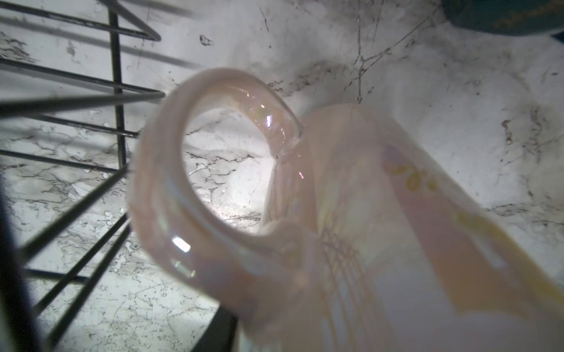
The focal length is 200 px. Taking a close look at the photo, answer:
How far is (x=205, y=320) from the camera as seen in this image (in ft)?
0.654

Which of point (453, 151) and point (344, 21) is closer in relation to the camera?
point (344, 21)

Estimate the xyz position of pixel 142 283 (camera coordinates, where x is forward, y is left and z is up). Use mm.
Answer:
(184, 123, -98)

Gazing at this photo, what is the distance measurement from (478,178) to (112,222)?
295mm

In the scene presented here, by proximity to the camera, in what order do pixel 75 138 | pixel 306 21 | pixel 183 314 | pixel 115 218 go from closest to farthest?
pixel 306 21 < pixel 75 138 < pixel 115 218 < pixel 183 314

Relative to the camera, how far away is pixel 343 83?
131 mm

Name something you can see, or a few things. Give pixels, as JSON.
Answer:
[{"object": "tall pink mug", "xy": [366, 243]}]

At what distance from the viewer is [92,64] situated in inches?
4.99

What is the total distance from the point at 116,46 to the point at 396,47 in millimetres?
177

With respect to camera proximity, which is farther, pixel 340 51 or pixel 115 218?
pixel 115 218

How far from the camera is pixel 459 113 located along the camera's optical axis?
0.137 m

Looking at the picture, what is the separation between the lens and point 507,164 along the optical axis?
14.9cm

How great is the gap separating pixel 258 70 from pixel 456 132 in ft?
0.479

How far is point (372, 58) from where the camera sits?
12.7cm

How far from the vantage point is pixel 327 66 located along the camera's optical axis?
0.128 m

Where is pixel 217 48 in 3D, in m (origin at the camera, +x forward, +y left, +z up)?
(0.124, 0.036, 0.072)

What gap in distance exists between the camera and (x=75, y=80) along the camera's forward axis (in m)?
0.130
